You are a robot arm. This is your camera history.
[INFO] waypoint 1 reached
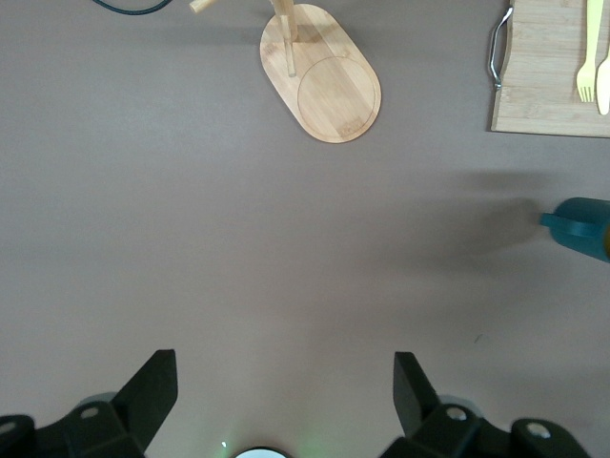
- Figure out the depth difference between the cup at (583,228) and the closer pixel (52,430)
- Around 40.4 centimeters, I think.
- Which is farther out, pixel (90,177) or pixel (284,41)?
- Pixel (90,177) sits farther back.
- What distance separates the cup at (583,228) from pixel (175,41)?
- Best guess: 65.8 centimeters.
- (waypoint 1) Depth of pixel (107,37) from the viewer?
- 56.4 centimeters.
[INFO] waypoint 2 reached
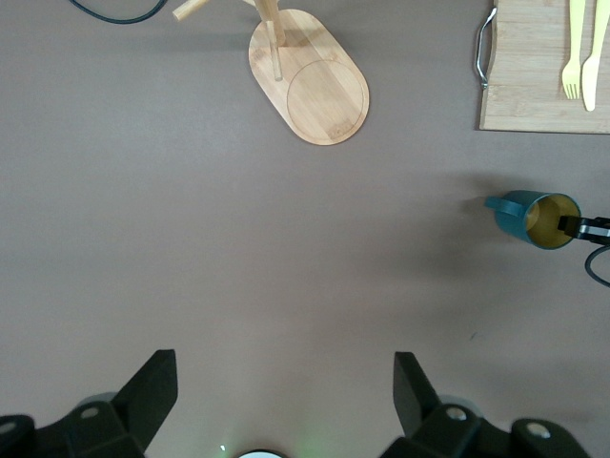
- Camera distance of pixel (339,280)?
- 64.3 centimeters from the camera.
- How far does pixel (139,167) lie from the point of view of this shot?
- Roughly 60.9 centimeters from the viewpoint.
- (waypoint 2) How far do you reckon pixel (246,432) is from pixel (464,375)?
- It comes to 42.6 centimeters.
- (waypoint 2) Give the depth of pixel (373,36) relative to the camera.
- The camera is 56.5 centimeters from pixel (373,36).
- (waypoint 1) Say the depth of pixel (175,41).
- Roughly 56.4 centimeters.
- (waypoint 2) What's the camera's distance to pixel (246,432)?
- The depth is 70.6 centimeters.
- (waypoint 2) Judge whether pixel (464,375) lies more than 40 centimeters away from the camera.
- Yes
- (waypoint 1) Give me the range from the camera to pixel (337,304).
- Looks like 64.8 centimeters.
